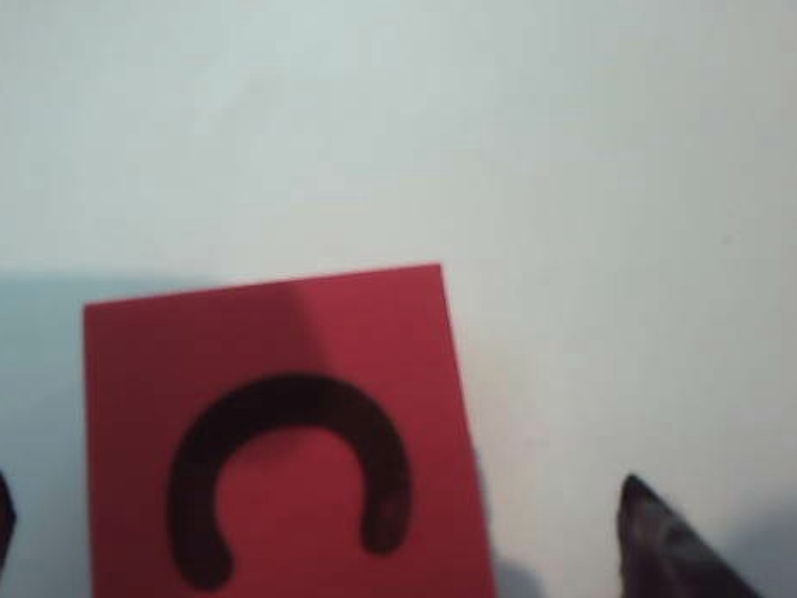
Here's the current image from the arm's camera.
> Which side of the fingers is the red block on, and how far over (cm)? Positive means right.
-0.5
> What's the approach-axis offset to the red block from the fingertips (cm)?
0.9
